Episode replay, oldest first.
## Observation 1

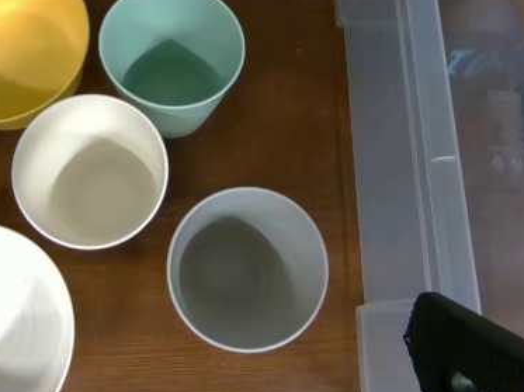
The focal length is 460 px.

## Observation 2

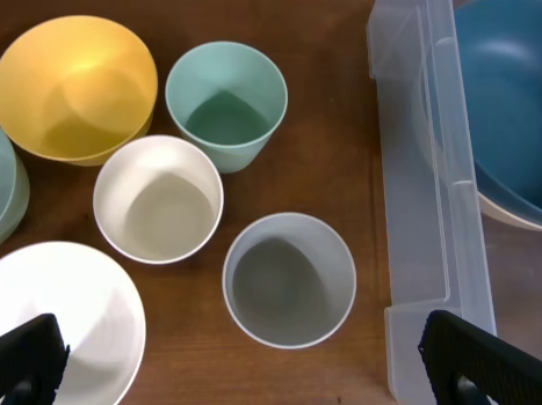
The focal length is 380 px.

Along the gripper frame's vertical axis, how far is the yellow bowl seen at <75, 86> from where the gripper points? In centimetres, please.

1.9 cm up

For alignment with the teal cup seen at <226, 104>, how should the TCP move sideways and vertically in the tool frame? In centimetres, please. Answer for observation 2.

1.7 cm to the left, then 0.6 cm up

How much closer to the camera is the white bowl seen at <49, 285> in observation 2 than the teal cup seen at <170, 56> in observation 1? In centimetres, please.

4.5 cm

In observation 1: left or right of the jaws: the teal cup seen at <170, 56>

left

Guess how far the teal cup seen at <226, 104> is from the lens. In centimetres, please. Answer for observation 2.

31.1 cm

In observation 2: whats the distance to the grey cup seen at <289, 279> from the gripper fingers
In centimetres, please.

20.1 cm

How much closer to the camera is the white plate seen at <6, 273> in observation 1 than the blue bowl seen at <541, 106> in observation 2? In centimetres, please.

6.4 cm

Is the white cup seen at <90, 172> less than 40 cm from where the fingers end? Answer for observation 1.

yes

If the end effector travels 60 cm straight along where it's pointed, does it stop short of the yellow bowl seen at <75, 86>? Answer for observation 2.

no

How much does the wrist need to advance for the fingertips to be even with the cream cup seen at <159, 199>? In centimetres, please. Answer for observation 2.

19.9 cm

